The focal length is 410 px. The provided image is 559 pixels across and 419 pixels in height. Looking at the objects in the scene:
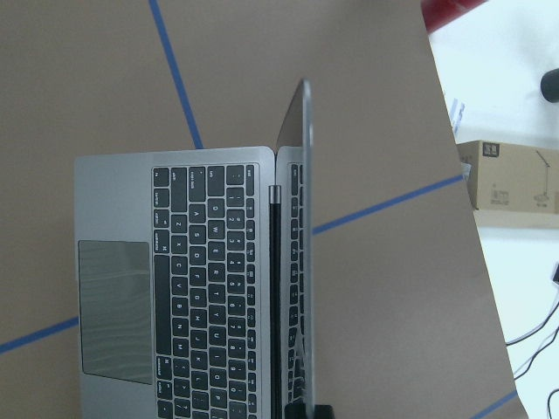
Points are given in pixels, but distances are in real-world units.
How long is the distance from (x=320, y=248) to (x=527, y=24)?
0.615m

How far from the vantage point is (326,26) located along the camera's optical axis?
0.551m

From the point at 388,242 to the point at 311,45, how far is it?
0.294m

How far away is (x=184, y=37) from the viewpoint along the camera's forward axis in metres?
0.499

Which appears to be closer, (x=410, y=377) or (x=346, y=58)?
(x=346, y=58)

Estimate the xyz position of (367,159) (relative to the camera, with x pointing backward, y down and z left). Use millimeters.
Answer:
(-582, -75, -126)

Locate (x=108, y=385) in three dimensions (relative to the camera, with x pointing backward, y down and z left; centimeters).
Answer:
(-35.4, 15.2, 14.9)

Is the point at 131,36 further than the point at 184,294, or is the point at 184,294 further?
the point at 131,36

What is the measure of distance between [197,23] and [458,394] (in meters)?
0.652

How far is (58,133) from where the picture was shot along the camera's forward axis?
470mm

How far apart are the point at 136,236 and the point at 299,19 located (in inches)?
14.58

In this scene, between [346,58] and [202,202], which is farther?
[346,58]

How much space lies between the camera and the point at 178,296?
0.337 meters

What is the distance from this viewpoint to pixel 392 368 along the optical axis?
0.595 metres

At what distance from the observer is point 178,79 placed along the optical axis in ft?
1.638

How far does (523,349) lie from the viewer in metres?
0.780

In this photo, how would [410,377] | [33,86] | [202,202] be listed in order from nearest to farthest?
[202,202], [33,86], [410,377]

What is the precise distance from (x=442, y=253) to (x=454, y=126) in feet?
0.821

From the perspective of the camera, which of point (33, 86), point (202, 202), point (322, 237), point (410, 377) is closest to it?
point (202, 202)

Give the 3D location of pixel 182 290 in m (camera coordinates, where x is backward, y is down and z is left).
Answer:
(-0.336, 0.066, 0.081)

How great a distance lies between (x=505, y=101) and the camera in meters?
0.759

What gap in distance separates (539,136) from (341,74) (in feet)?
1.568

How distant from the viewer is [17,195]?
1.522 feet
